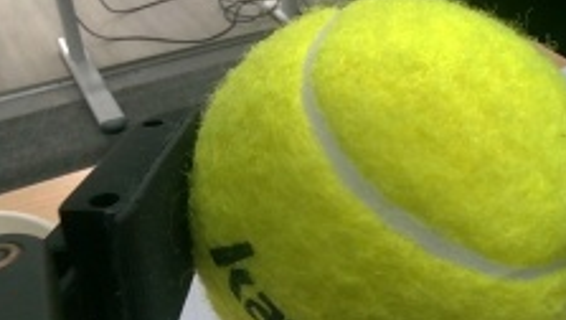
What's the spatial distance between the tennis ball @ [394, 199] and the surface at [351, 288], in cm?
1.3 centimeters

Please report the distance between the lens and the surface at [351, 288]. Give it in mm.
70 millimeters

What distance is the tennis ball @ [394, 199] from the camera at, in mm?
67 millimeters

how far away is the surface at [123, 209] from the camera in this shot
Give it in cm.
7.7 centimeters

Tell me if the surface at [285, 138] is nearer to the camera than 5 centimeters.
no

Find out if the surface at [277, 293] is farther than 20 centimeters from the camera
no

